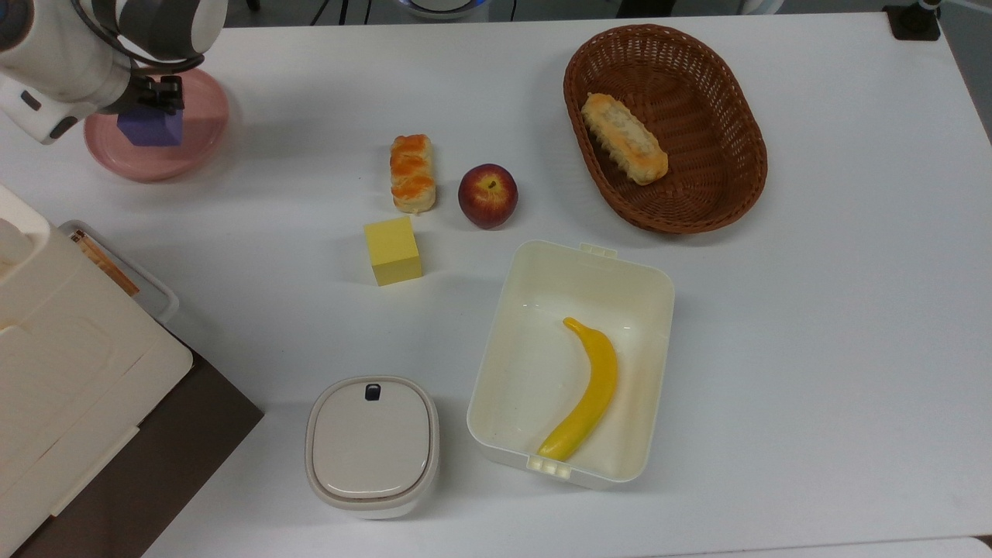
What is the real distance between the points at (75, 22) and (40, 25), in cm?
4.9
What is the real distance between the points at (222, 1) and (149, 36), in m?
0.074
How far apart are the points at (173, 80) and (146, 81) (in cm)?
3.0
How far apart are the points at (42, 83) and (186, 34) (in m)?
0.135
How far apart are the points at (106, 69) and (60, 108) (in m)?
0.063
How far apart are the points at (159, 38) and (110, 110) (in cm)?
19.8
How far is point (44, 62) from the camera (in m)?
0.585
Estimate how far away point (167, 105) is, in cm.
85.4
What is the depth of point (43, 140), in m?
0.695
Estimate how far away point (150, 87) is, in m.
0.796
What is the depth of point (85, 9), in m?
0.613
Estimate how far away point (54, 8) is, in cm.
57.3
